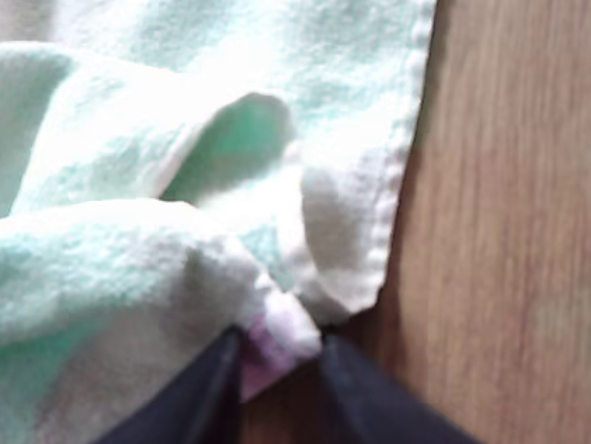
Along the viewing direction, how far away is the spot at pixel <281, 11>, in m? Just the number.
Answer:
0.155
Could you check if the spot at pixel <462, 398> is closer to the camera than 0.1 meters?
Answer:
no
